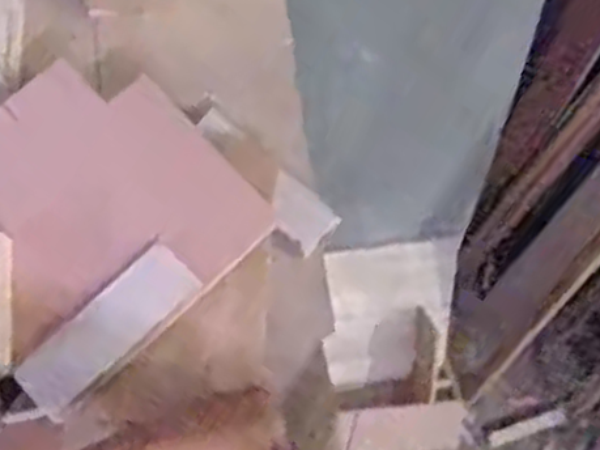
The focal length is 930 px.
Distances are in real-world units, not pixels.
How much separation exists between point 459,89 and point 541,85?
0.238 metres

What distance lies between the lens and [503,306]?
1.308 m

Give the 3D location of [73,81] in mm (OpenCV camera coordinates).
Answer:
(-143, -91, 587)

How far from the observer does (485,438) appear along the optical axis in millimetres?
1347

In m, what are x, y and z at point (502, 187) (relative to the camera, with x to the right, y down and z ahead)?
(0.264, -0.048, 1.256)

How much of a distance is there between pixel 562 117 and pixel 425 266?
244 mm

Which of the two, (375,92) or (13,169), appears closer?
(13,169)

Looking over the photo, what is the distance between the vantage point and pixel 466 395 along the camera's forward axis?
4.365 ft

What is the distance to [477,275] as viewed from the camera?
1310 mm

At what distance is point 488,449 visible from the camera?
134.8 centimetres

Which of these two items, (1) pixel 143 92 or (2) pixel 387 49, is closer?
(1) pixel 143 92

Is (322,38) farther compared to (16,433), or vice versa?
(322,38)

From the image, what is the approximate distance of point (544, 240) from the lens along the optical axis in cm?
126.7

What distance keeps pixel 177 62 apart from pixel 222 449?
330 millimetres

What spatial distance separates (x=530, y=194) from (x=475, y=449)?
37.6cm

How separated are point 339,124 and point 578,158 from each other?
375 mm

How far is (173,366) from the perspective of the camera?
569 millimetres

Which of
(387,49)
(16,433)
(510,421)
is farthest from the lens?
(510,421)

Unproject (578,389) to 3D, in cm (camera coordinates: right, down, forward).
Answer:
(38.6, 23.0, 132.9)

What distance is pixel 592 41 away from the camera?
1116mm

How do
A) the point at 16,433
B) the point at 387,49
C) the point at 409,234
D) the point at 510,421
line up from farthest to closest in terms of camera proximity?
the point at 510,421, the point at 409,234, the point at 387,49, the point at 16,433

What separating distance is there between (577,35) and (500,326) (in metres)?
0.408

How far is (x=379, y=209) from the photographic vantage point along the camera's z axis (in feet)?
3.588
